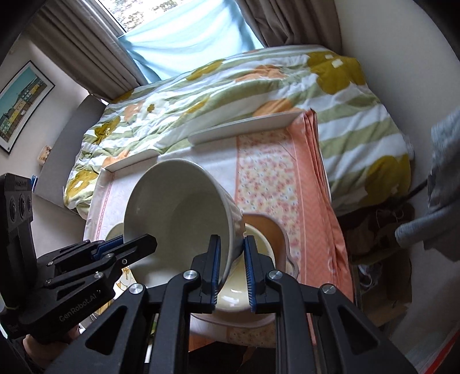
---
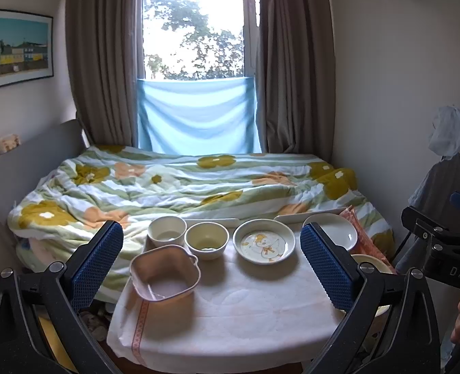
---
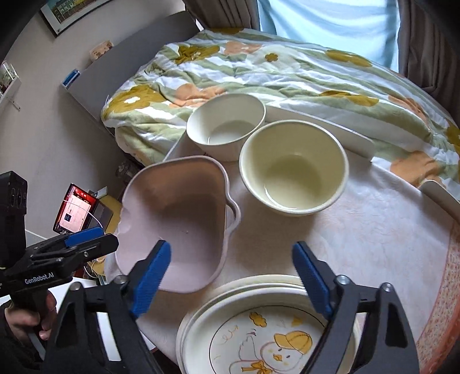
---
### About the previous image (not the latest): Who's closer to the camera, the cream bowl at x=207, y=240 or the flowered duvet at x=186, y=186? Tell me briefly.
the cream bowl

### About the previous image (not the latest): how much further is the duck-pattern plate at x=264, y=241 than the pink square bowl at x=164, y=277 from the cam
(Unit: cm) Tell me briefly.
It's 11.3 centimetres farther away.

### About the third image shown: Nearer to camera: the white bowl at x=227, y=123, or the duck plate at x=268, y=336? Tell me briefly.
Should be the duck plate.

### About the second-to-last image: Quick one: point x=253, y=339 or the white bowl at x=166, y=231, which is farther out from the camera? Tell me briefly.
The white bowl at x=166, y=231 is the more distant one.

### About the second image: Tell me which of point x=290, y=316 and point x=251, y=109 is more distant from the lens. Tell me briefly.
The farther one is point x=251, y=109.

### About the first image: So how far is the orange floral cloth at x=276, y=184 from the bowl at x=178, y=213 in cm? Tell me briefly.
Around 16.8 centimetres, point to point.

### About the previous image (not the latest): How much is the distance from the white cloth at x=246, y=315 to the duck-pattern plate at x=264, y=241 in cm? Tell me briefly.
About 23.6 centimetres apart.

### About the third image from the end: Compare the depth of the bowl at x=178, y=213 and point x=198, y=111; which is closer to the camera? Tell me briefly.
It's the bowl at x=178, y=213.

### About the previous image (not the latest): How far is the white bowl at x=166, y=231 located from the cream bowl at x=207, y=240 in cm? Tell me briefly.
The distance is about 13.0 centimetres.

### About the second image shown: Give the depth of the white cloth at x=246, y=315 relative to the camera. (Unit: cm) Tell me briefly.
I'd estimate 38.8 centimetres.

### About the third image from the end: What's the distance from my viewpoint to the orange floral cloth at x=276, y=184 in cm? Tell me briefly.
27.2 centimetres, roughly.

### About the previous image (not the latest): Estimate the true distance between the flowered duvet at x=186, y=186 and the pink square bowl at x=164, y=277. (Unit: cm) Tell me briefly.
That's roughly 71.8 centimetres.

